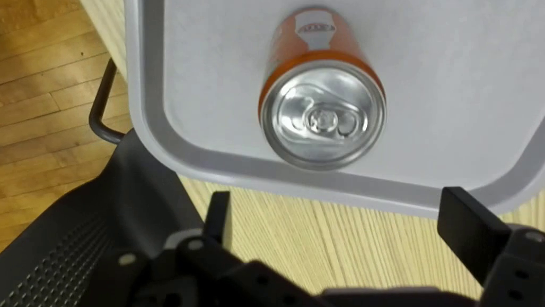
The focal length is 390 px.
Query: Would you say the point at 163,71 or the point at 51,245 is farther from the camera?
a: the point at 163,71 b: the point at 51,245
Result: b: the point at 51,245
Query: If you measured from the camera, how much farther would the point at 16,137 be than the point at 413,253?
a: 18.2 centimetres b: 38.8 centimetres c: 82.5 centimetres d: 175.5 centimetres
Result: c: 82.5 centimetres
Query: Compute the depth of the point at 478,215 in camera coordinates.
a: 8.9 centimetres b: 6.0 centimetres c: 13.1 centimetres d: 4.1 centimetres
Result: c: 13.1 centimetres
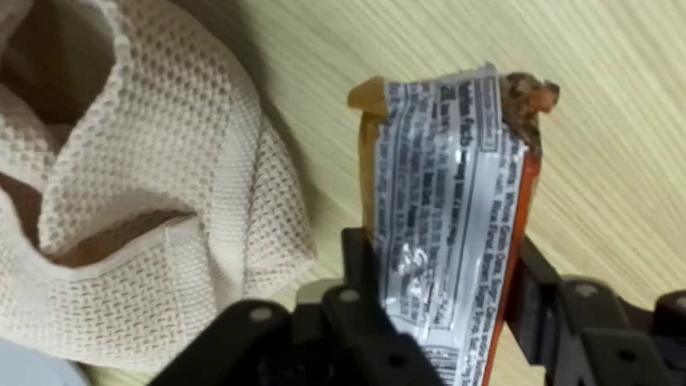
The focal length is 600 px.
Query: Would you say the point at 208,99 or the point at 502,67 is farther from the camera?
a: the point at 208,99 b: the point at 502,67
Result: b: the point at 502,67
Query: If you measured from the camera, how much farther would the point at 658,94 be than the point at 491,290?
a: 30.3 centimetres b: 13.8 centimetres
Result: b: 13.8 centimetres
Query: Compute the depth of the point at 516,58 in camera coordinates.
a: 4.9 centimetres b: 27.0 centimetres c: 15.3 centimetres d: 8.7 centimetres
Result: b: 27.0 centimetres
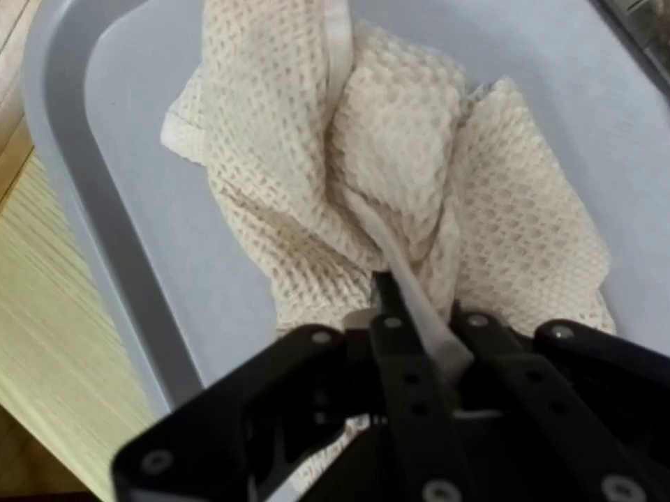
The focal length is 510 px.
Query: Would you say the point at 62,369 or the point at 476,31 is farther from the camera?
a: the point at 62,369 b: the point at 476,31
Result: a: the point at 62,369
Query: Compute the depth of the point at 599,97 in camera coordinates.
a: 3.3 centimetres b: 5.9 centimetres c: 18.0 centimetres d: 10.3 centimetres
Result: c: 18.0 centimetres
